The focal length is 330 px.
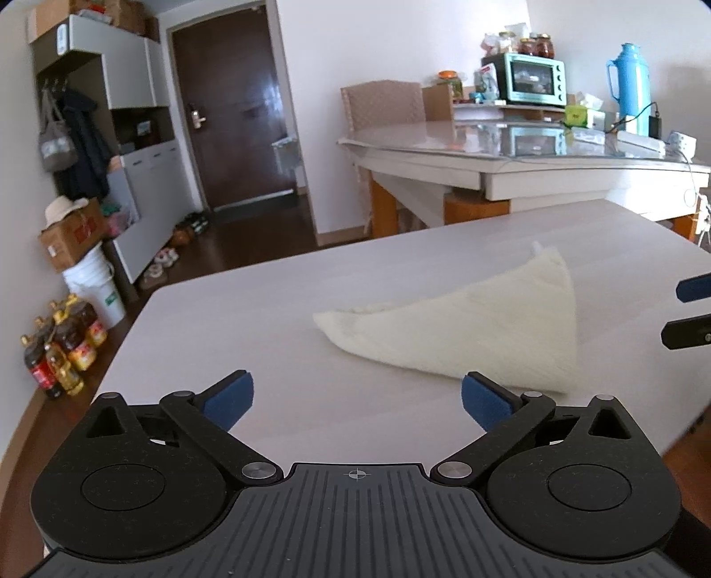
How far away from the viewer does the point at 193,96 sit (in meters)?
2.65

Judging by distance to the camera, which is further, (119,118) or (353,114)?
(119,118)

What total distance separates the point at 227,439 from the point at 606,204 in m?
0.66

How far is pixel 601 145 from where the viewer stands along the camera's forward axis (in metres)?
0.55

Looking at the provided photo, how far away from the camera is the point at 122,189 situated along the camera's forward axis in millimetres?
1780

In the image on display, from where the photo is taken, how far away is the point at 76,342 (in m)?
1.19

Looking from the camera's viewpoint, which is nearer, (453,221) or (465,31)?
(453,221)

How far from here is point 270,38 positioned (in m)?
2.45

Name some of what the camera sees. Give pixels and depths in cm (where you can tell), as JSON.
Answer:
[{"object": "blue thermos", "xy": [629, 85]}, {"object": "glass-topped dining table", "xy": [511, 151]}, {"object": "mint toaster oven", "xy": [531, 80], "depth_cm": 144.0}]

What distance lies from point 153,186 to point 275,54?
165.8 centimetres

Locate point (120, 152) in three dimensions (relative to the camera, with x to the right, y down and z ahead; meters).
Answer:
(-1.660, -0.989, 1.750)

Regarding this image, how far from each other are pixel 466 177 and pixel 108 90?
7.896 ft

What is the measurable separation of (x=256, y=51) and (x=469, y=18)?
2118 millimetres

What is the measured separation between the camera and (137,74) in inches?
71.76

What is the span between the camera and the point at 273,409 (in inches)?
8.58

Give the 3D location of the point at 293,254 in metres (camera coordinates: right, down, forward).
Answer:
(-0.387, -0.233, 2.022)

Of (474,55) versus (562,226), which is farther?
(474,55)

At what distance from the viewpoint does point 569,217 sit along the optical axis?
1.426 feet
